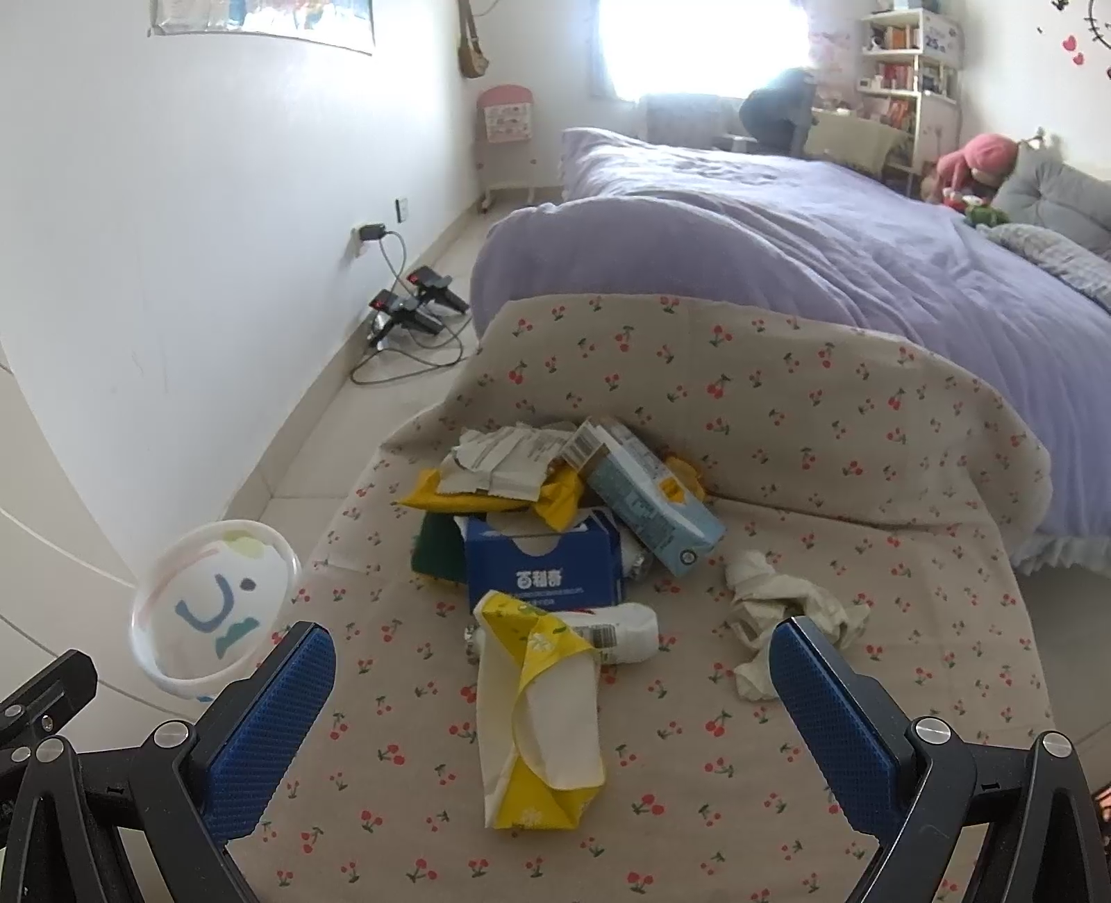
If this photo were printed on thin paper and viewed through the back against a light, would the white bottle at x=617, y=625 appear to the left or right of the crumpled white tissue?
Right.
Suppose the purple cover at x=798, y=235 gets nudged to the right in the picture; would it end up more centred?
No.
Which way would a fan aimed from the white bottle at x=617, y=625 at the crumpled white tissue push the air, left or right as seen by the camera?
Right.
